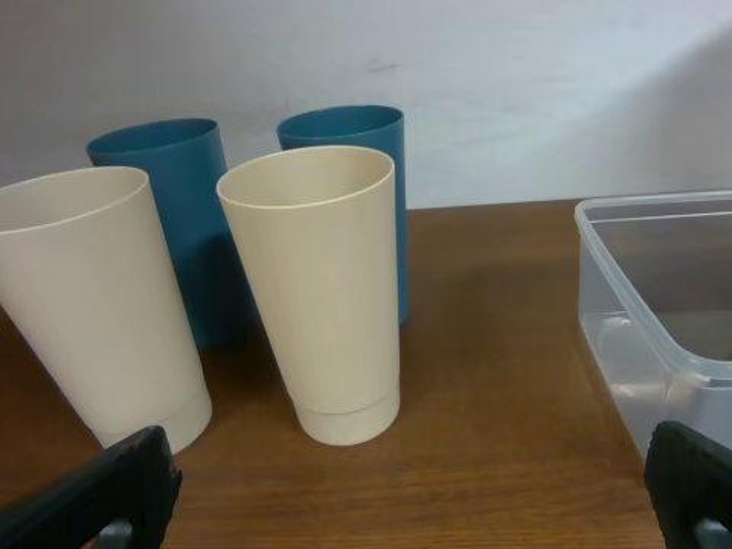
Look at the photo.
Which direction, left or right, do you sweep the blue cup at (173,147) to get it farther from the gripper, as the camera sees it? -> left
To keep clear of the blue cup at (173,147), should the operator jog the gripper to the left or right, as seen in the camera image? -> right
